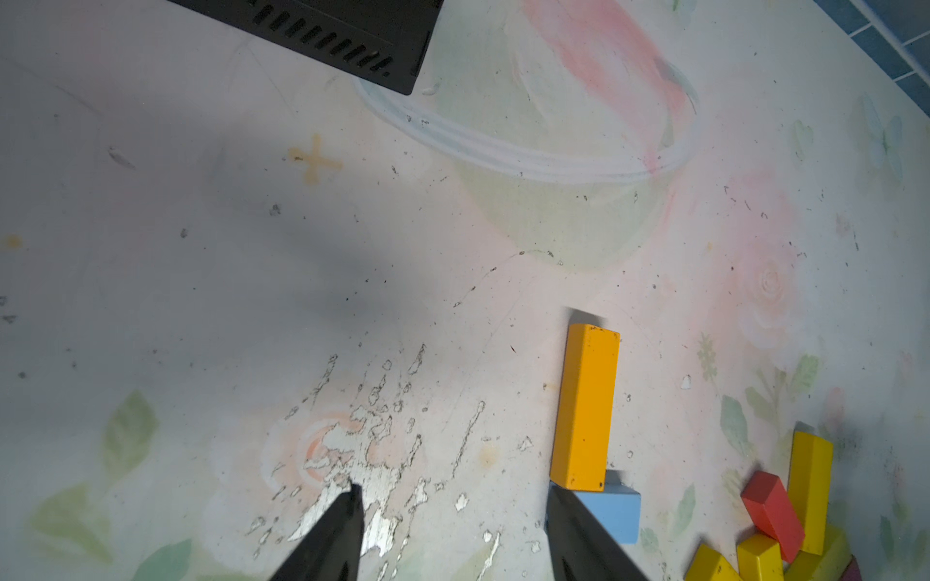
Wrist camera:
Relative to the jaws, the side-to-side position of the light blue block is 95mm right.
In the pointing direction, the distance still to close between the jaws and the light blue block is 60mm.
